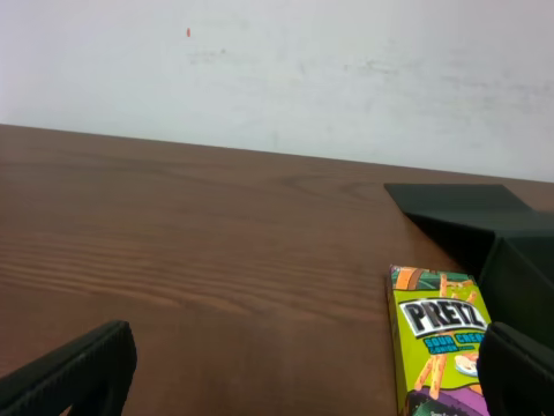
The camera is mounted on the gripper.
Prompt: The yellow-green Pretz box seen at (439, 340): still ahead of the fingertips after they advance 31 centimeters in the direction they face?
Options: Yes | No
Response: No

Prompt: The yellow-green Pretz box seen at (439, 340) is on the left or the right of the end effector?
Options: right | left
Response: right

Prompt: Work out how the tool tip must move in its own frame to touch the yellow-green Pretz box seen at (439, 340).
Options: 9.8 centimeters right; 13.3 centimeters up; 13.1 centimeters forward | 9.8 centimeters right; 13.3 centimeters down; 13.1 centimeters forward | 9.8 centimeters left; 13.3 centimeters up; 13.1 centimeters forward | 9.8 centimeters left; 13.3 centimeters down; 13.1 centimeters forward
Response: 9.8 centimeters right; 13.3 centimeters down; 13.1 centimeters forward

